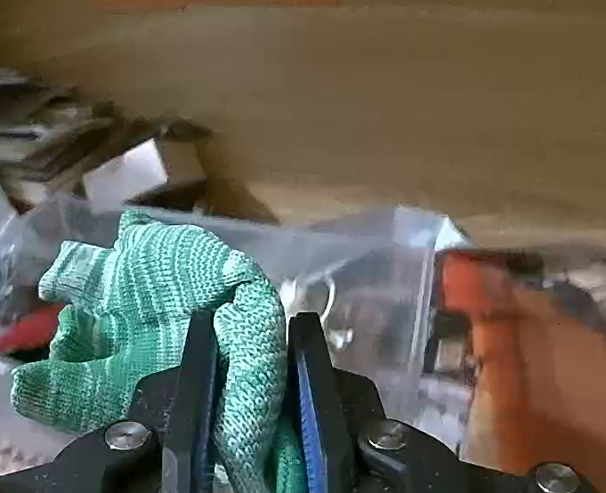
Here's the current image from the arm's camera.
Give me the range from the camera to point (173, 88).
[1] 42.5 cm
[2] 20.2 cm
Answer: 1
Relative to the camera, is point (170, 273) farther off than point (342, 84)?
[1] No
[2] Yes
Answer: 1
How far back from the lens is point (472, 283)?
[1] 40.8 cm
[2] 83.6 cm
[3] 19.9 cm
Answer: 1
